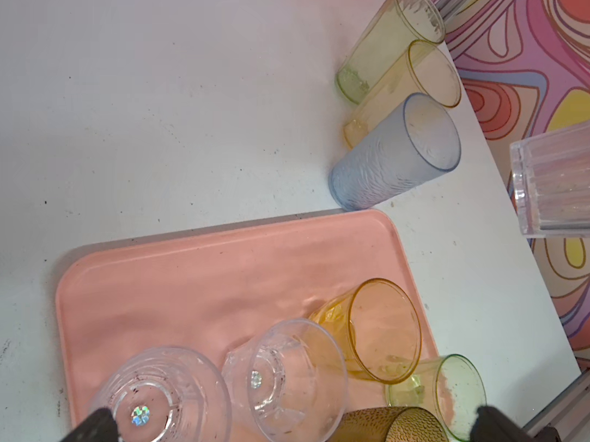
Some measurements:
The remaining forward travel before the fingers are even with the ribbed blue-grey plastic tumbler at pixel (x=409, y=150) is 28 centimeters.
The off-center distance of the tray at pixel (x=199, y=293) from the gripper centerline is 9 centimeters left.
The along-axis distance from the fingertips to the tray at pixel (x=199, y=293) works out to 21 centimeters.
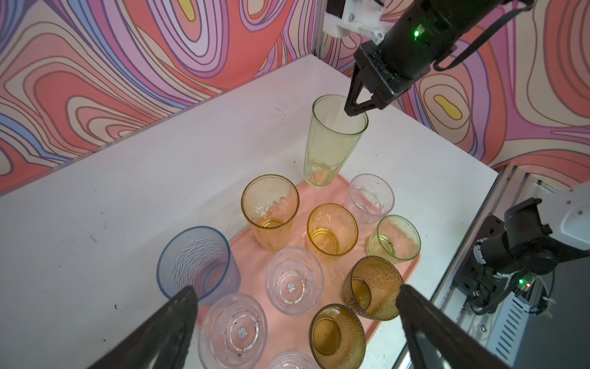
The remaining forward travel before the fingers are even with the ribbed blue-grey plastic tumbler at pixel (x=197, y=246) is 16 centimeters.
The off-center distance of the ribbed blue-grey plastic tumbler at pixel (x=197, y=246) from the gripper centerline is 14 centimeters left.
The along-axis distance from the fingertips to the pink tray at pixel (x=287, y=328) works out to 13 centimeters.
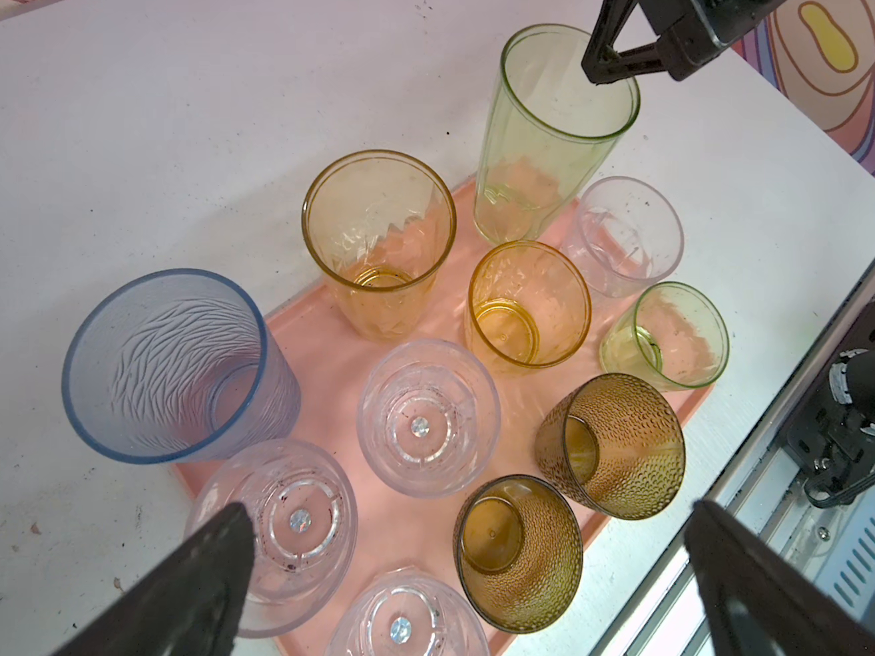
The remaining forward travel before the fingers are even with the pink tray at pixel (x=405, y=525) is 14 centimeters.
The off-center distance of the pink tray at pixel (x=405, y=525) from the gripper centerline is 4 centimeters left.
